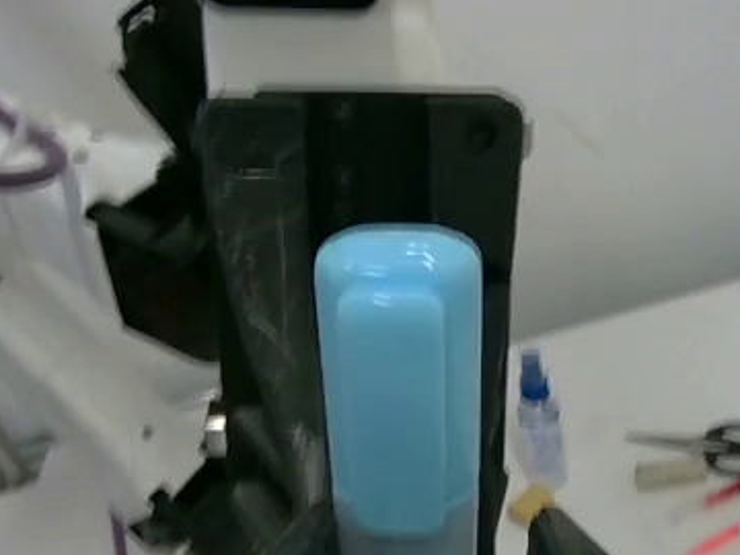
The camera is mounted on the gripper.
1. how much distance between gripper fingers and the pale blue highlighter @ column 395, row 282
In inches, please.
Around 2.1 inches.
